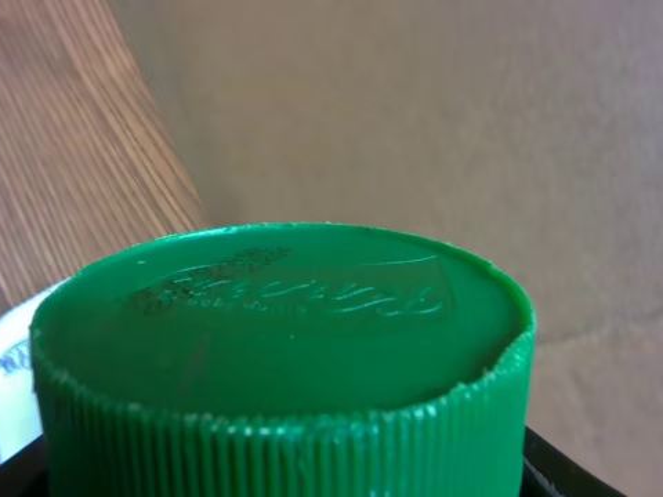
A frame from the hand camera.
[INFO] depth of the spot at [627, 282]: 17.9 centimetres
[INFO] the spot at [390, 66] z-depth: 21.5 centimetres
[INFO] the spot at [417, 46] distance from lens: 20.6 centimetres
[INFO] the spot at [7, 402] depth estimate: 13.7 centimetres
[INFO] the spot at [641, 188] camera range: 17.2 centimetres
